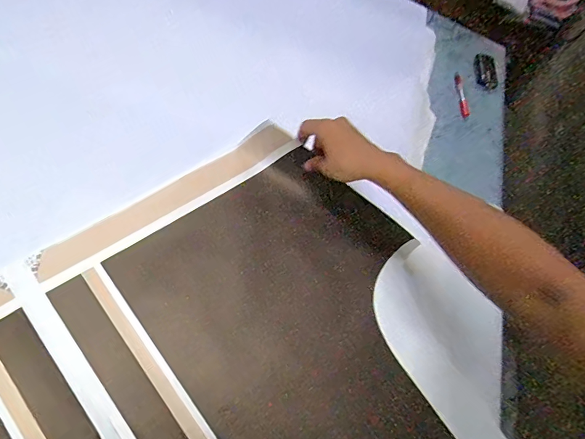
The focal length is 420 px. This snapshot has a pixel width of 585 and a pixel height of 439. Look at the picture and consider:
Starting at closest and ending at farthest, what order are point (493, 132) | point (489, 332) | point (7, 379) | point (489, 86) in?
point (7, 379) < point (489, 332) < point (493, 132) < point (489, 86)

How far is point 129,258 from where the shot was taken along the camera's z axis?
1.690 ft

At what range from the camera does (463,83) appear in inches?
34.99

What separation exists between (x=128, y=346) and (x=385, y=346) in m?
0.322

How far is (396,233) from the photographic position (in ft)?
1.993

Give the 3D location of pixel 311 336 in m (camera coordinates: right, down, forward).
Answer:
(0.026, 0.157, 0.566)

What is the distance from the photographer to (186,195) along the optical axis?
1.857 ft

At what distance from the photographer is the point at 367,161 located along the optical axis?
1.681 feet

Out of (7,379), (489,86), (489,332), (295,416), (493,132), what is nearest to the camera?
(7,379)

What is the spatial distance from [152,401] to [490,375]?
463 mm

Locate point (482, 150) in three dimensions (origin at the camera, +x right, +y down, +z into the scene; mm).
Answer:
(349, -127, 770)

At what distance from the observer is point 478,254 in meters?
0.445

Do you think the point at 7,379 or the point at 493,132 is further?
the point at 493,132

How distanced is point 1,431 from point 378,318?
1.441 feet

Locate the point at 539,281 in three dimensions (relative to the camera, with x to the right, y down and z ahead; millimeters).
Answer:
(241, 61, 410)

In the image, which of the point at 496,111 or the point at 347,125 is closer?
the point at 347,125

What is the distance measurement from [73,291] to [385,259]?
40.2 centimetres

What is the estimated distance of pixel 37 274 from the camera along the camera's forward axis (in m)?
0.481

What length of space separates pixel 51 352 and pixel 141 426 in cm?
12.6

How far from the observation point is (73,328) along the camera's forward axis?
469 mm

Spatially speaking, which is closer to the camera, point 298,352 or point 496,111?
point 298,352

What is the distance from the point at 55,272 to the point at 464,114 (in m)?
0.765

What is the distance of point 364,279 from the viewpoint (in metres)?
0.583
